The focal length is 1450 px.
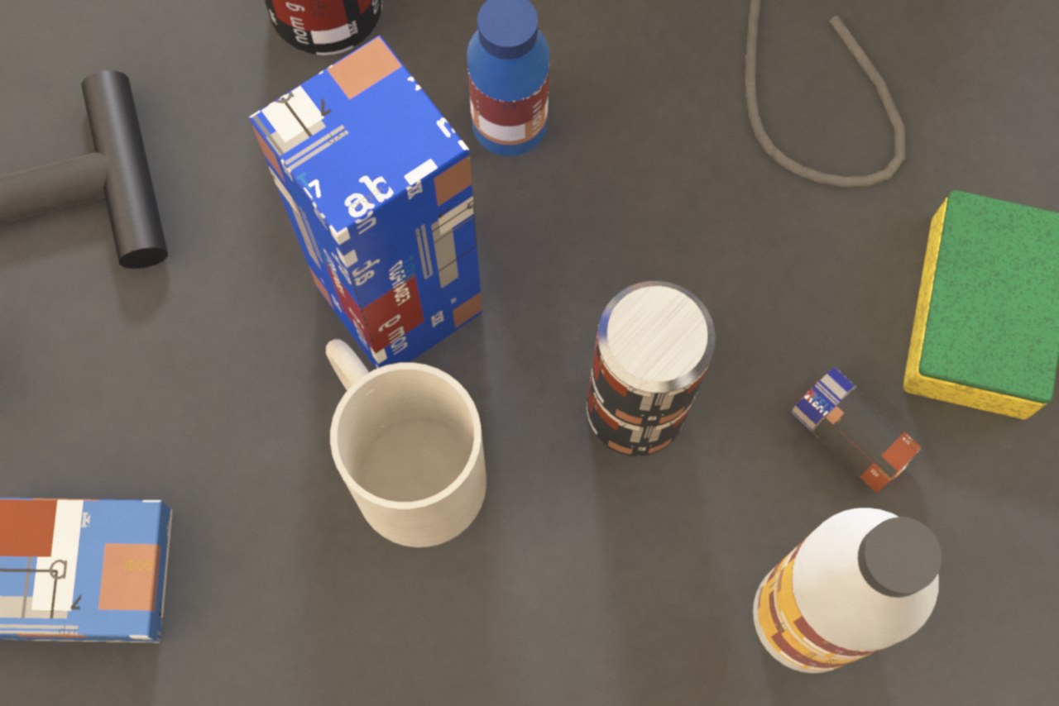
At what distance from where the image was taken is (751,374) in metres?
0.785

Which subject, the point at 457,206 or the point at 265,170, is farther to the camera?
the point at 265,170

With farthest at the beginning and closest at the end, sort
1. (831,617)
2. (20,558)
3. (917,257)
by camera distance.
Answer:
(917,257) → (20,558) → (831,617)

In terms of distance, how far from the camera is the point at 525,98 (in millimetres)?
760

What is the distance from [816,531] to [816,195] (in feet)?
0.838

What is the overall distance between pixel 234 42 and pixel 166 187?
0.318ft

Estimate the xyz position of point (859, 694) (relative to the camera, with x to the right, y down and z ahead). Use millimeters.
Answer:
(167, 173, 735)

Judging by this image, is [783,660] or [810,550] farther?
[783,660]

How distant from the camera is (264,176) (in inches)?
32.21

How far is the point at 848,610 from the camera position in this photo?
59.9cm

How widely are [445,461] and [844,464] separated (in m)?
0.212

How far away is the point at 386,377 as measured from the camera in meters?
0.684

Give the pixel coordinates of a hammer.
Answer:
(99, 176)

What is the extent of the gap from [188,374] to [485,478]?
174 mm

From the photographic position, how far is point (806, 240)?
0.808 metres

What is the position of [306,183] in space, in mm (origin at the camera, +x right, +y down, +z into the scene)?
(-91, -69, 590)

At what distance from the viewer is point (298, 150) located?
594mm

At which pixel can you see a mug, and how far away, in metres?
(408, 449), 0.768 metres

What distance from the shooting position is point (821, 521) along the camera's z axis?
0.761 meters
